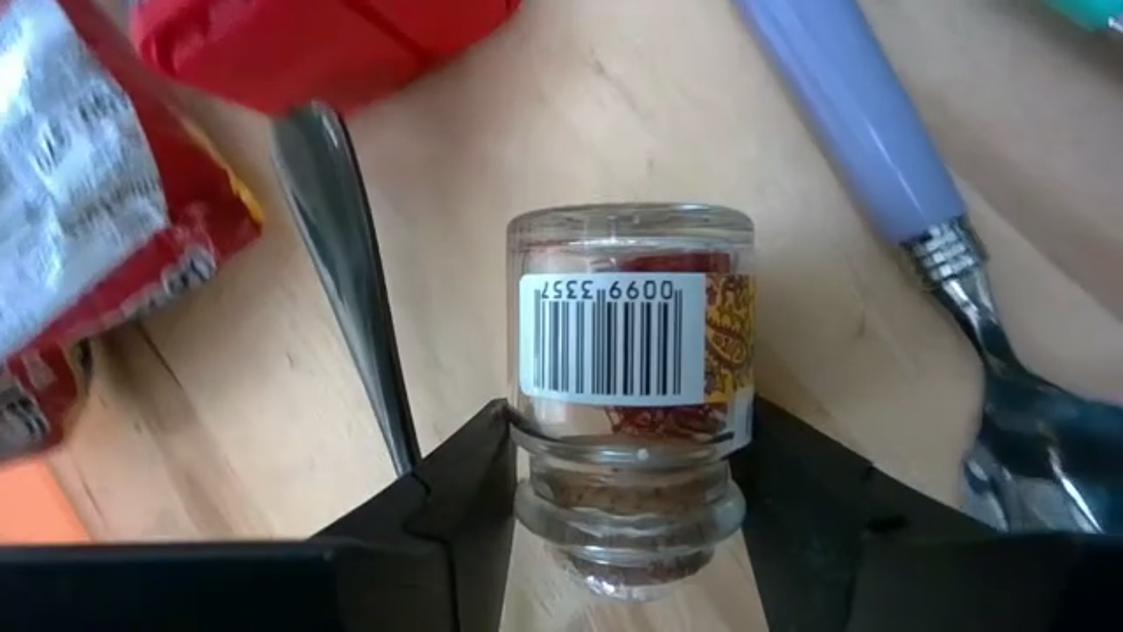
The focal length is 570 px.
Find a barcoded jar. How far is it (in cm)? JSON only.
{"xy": [629, 272], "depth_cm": 7.7}
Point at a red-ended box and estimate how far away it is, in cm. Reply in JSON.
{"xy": [274, 53], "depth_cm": 10.8}
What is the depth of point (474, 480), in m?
0.07
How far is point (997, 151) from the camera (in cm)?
9.7
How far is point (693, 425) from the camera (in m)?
0.08
